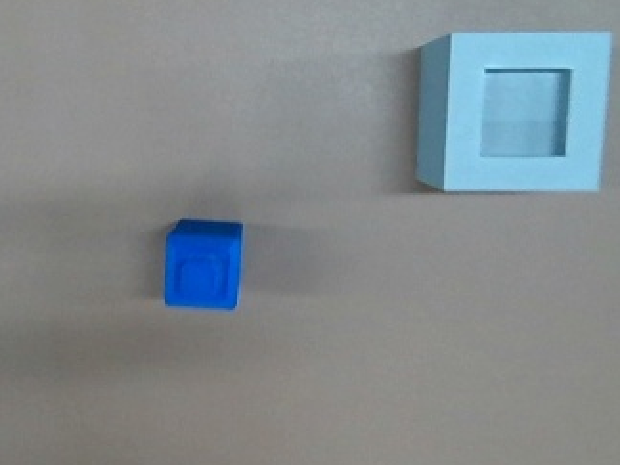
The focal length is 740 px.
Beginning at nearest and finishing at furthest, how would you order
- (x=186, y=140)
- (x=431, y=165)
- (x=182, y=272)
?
1. (x=182, y=272)
2. (x=431, y=165)
3. (x=186, y=140)

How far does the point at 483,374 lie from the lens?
0.544m

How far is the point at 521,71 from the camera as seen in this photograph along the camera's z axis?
441mm

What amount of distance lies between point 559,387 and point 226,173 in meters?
0.286

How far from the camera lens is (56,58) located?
491 millimetres

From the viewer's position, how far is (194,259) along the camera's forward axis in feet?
1.438

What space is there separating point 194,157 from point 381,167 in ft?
0.424

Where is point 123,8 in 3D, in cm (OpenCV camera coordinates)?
(-12.5, -15.0, 48.9)

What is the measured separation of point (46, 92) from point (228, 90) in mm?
125

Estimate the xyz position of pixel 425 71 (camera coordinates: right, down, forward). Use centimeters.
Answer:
(7.4, -10.5, 49.6)

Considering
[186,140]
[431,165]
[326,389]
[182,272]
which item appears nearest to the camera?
[182,272]

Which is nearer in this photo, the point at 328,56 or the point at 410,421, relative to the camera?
the point at 328,56

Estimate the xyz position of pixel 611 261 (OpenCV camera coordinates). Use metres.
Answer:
(0.210, 0.021, 0.538)

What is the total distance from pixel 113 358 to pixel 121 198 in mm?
118

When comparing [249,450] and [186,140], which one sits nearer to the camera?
[186,140]

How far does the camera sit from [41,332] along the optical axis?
0.518 metres

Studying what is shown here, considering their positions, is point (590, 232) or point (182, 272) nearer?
point (182, 272)

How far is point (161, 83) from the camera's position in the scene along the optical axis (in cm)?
49.8

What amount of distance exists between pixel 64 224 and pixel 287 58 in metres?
0.193

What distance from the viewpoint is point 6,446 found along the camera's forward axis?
52.9 cm

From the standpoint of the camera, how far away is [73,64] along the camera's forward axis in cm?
49.2

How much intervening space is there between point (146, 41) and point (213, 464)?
0.309 metres

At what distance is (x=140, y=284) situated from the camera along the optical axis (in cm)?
51.7
